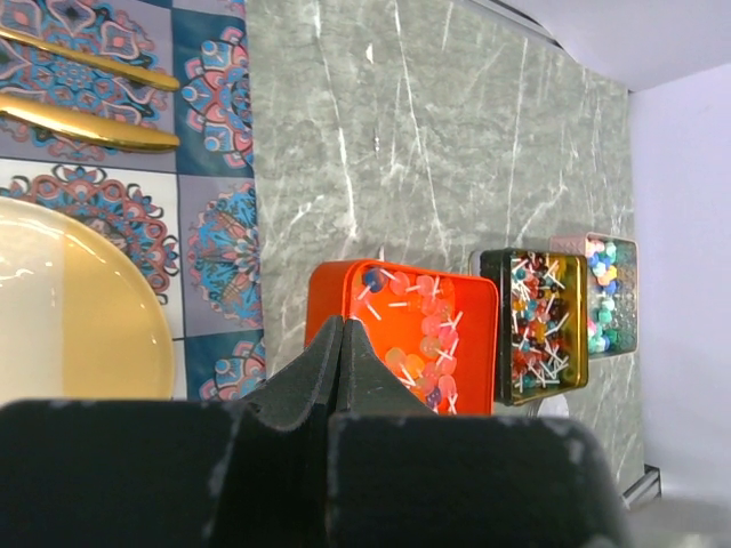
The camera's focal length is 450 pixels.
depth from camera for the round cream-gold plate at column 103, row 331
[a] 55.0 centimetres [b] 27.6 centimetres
b
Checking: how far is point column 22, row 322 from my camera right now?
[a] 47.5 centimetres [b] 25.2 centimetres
b
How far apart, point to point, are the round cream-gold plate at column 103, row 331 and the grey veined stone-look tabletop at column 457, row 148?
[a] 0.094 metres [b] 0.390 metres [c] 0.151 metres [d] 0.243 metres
b
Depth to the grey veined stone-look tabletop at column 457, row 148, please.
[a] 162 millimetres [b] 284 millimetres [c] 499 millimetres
c
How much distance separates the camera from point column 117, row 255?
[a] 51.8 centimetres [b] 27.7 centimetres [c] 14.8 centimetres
b
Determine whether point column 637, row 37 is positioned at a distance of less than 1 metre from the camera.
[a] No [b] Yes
b
